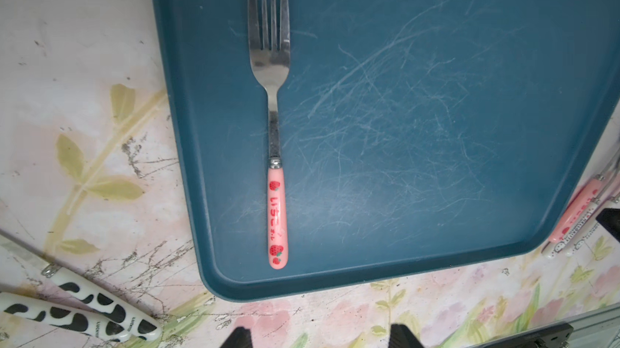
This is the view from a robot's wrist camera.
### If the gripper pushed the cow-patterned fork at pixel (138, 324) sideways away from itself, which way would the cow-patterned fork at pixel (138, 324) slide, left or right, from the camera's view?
Left.

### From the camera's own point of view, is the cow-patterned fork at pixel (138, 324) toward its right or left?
Left.

